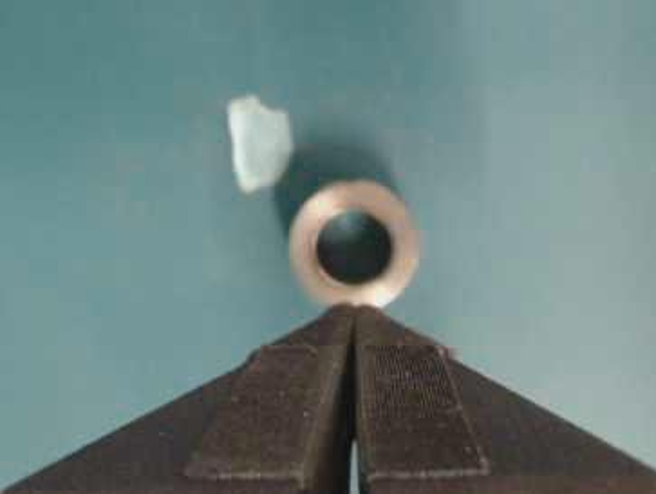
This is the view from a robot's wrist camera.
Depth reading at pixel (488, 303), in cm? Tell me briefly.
Approximately 22.2 centimetres.
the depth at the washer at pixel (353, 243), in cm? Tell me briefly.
Its depth is about 22.2 centimetres.
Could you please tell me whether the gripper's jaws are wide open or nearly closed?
The gripper's jaws are nearly closed, with their tips almost touching.
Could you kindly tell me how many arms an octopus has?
An octopus has eight arms.
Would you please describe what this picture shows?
The dark jaws of a gripper point toward a copper-coloured ring-shaped object, with a small pale, irregular piece nearby on a blue-green surface.
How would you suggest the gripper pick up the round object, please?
Open the jaws and gently grasp its rim.
